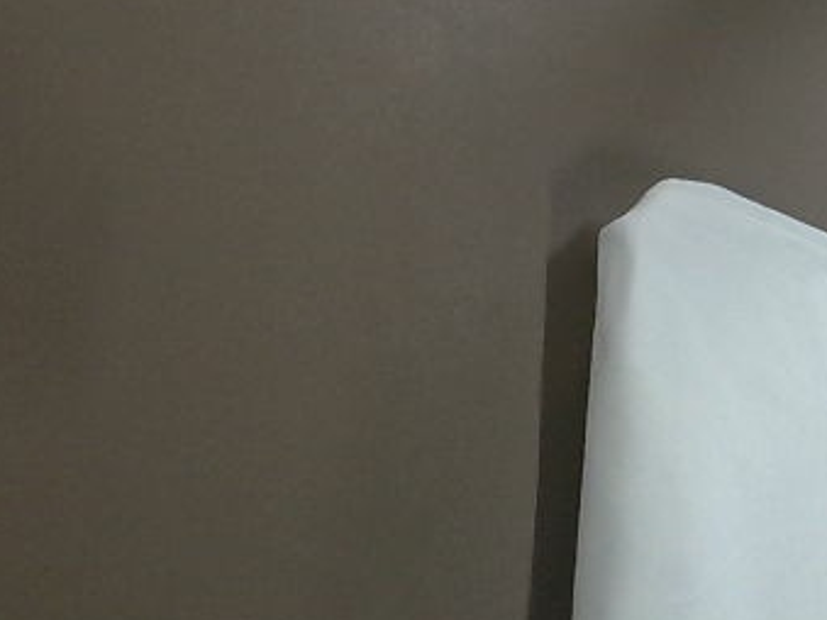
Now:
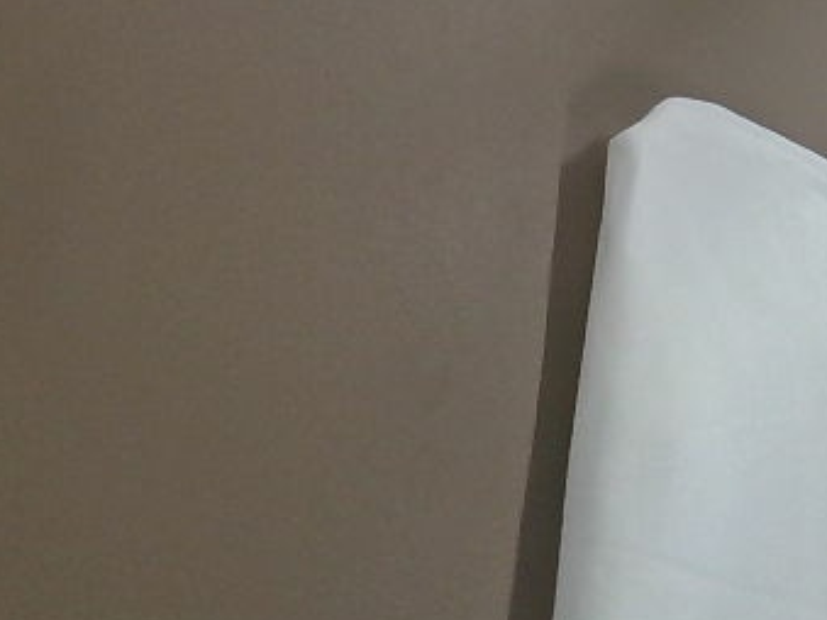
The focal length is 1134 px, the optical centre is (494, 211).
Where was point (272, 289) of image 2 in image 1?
[228, 429]
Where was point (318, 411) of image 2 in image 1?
[286, 568]
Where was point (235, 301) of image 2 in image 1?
[186, 447]
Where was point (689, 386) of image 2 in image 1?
[698, 499]
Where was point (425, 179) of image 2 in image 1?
[398, 287]
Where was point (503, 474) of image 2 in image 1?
out of view
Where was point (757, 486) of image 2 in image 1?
[778, 606]
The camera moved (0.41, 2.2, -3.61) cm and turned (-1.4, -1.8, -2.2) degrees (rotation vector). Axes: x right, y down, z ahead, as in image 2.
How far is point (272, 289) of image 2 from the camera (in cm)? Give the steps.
Match in image 1: (228, 429)
Lens distortion: small
With the camera's turn undone = (228, 429) rotated by (1.4, 1.8, 2.2) degrees = (259, 389)
Disparity in y = 389 - 289 = 100 px
Pixels from centre = 389 - 211 = 178 px
Depth = (focal length * move down - pixels from centre * move ahead) / disparity = (1134 * 2.2 - 178 * (-3.61)) / 100 = (2494.8 - (-642.58)) / 100 = 3137.38 / 100 = 31.4 cm
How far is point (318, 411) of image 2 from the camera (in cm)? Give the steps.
Match in image 1: (286, 568)
Lens distortion: small
With the camera's turn undone = (286, 568) rotated by (1.4, 1.8, 2.2) degrees = (311, 529)
Disparity in y = 529 - 411 = 118 px
Pixels from centre = 529 - 211 = 318 px
Depth = (focal length * move down - pixels from centre * move ahead) / disparity = (1134 * 2.2 - 318 * (-3.61)) / 118 = (2494.8 - (-1147.98)) / 118 = 3642.78 / 118 = 30.9 cm
